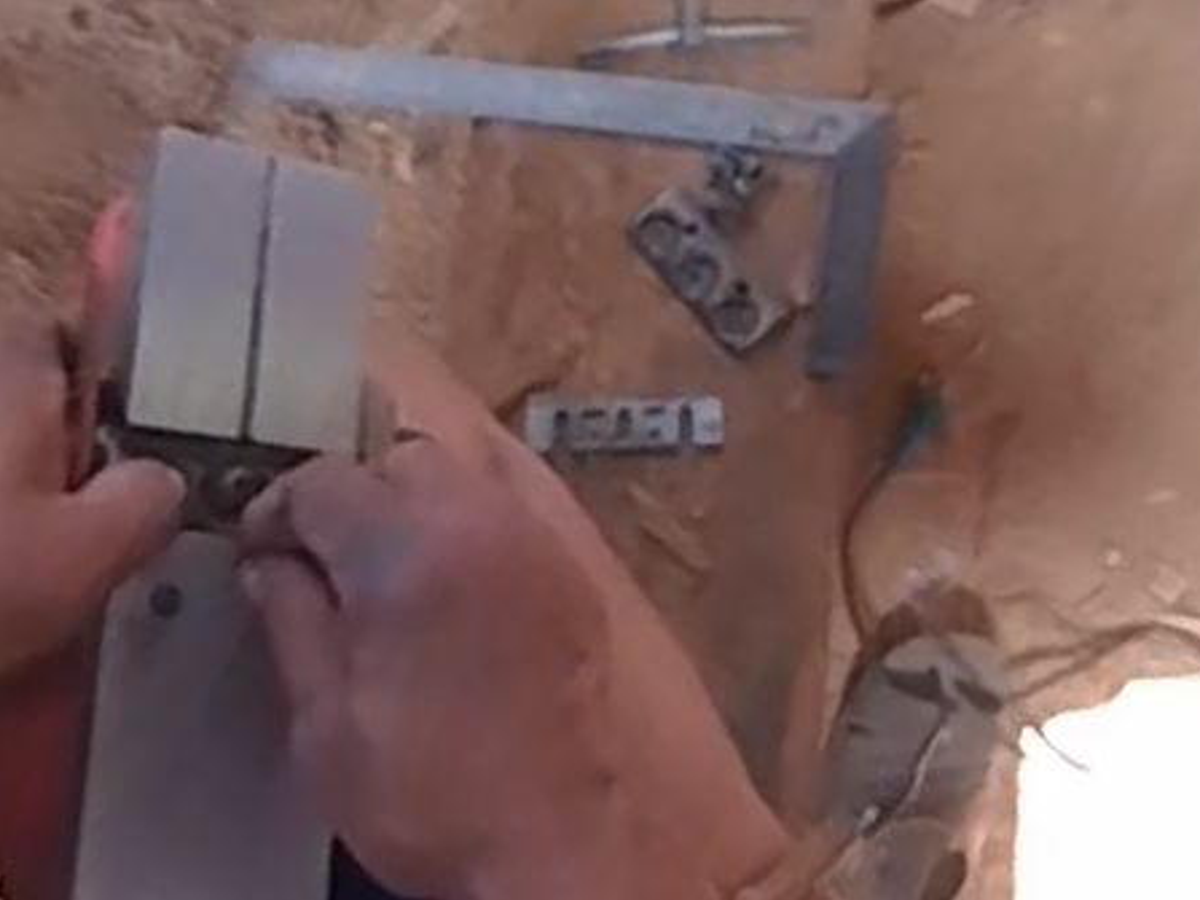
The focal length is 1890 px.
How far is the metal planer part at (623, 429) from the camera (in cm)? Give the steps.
Edge pixels: (519, 430), (725, 429)
Real span: about 8.6 cm
Span in the image = sqrt((725 - 519)^2 + (430 - 429)^2) = 206 px
Distance from the camera = focal length * real span / span in the image = 1890 * 8.6 / 206 = 78.9 cm
